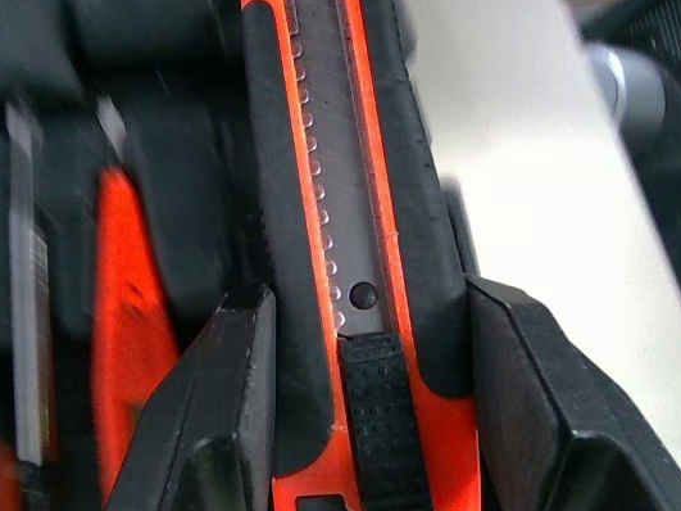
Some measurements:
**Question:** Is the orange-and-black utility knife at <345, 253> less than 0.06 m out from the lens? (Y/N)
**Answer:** N

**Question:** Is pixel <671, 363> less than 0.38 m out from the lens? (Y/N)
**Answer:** Y

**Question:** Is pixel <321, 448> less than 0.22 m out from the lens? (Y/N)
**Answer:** Y

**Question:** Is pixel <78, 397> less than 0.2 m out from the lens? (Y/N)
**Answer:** Y

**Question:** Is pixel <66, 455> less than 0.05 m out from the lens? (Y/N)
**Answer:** N

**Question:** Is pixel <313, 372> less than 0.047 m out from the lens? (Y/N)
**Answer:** N

